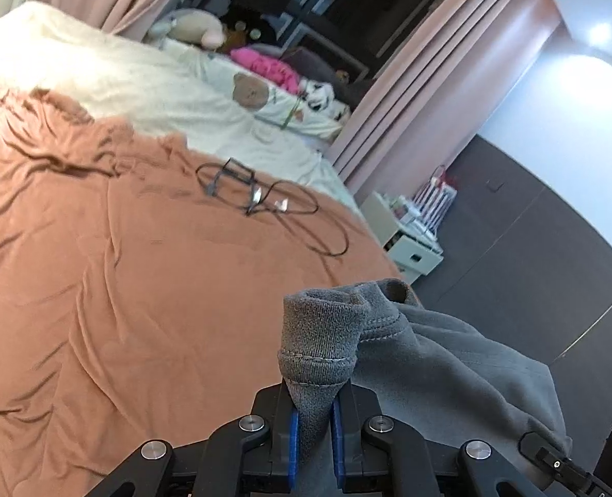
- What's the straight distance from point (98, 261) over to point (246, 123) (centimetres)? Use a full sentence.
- Between point (98, 261) and point (246, 123), the distance is 87.7 cm.
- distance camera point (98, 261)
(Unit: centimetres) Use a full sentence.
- The depth of point (98, 261) is 40.2 cm.
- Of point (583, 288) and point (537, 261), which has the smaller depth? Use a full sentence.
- Looking at point (583, 288) and point (537, 261), the camera sits closer to point (583, 288).
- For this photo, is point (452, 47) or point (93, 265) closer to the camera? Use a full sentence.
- In the comparison between point (452, 47) and point (93, 265), the closer to the camera is point (93, 265).
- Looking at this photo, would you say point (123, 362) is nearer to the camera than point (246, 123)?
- yep
